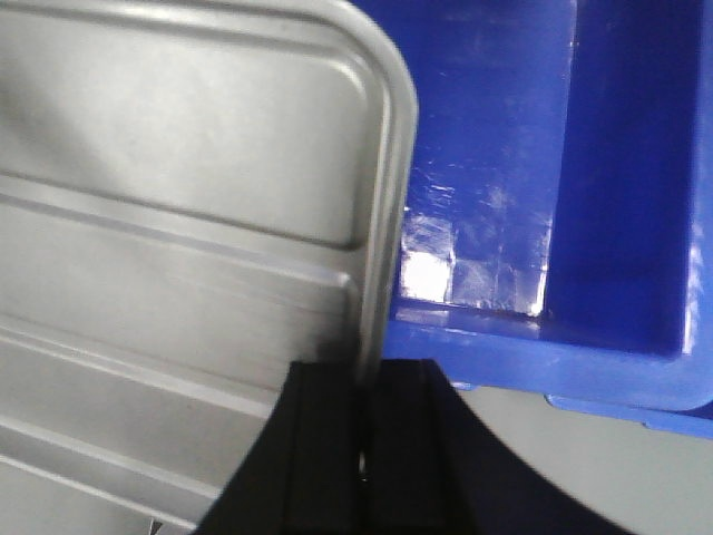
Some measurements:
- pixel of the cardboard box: not visible
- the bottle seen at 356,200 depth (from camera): bottle not found
